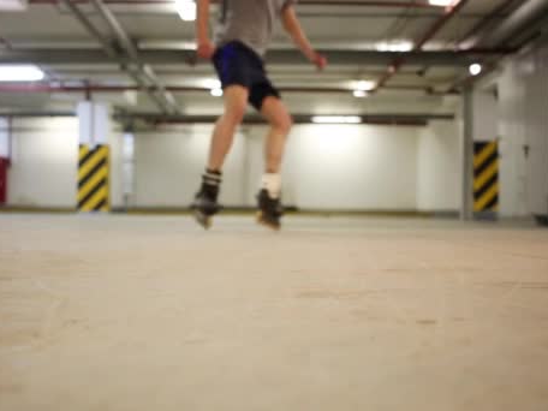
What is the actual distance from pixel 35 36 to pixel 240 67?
8558 millimetres

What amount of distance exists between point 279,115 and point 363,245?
142 cm

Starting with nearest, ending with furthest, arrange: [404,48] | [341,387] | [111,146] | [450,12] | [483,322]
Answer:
1. [341,387]
2. [483,322]
3. [450,12]
4. [404,48]
5. [111,146]

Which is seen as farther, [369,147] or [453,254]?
[369,147]

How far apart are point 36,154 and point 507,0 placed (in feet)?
46.8

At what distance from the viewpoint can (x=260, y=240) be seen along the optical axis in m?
2.49

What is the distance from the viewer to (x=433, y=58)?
9.56 meters

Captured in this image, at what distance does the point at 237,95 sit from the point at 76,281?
2.18 m

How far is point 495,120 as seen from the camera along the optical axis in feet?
39.7

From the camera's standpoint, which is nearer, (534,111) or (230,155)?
(534,111)

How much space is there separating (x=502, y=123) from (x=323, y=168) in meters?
8.64

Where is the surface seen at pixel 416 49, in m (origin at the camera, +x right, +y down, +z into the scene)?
(2.38, -2.61, 9.59)

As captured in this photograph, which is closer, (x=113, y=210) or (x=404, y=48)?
(x=404, y=48)

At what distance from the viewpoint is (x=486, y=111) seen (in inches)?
473

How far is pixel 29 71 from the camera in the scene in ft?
40.7

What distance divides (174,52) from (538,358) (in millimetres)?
9190

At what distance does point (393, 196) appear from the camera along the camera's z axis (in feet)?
58.2

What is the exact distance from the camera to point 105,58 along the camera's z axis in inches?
369

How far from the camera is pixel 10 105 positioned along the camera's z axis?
16.2 metres

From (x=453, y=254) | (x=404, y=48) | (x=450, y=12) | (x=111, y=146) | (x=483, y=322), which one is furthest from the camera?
(x=111, y=146)

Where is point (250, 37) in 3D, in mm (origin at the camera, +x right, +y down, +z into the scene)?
(-138, -982, 3298)

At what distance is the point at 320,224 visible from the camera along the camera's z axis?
5.09 metres

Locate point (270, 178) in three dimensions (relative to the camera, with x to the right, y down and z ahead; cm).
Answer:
(-2, -17, 345)
